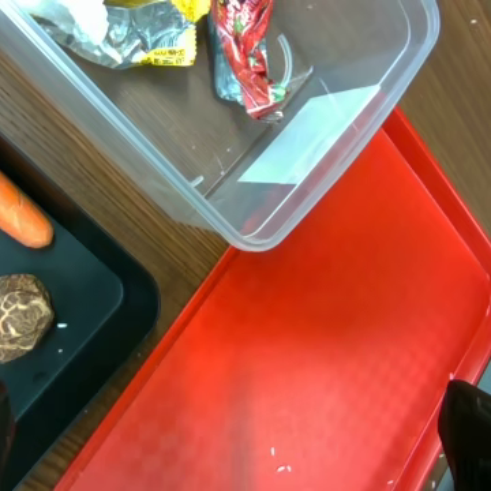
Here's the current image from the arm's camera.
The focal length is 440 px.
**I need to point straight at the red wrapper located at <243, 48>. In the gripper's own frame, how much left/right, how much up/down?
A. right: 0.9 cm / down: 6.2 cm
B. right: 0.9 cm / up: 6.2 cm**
B

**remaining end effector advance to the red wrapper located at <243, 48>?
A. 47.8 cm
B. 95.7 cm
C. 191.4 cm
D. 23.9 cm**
D

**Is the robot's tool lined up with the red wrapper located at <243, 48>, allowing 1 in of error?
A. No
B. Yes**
A

